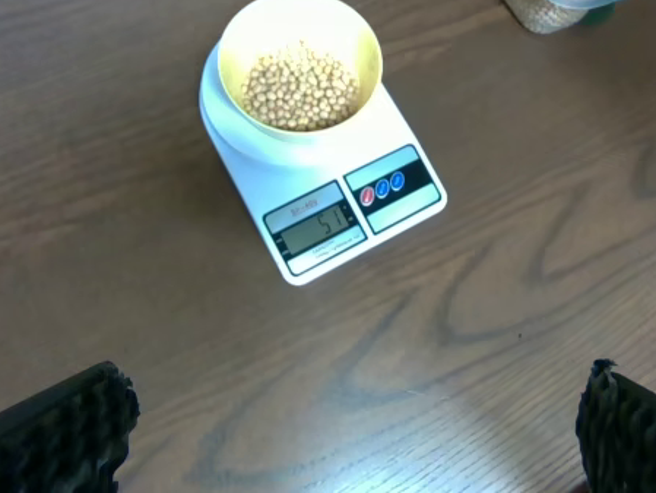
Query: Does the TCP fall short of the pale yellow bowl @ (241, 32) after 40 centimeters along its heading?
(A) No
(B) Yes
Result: (A)
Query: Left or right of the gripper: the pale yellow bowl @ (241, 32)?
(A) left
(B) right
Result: (A)
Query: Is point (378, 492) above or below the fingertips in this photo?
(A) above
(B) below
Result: (B)
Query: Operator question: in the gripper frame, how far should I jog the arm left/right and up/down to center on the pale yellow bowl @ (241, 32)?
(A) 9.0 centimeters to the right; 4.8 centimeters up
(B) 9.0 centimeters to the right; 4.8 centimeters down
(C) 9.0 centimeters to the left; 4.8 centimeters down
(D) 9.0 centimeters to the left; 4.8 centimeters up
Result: (D)
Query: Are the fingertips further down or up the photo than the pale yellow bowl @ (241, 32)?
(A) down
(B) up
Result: (A)
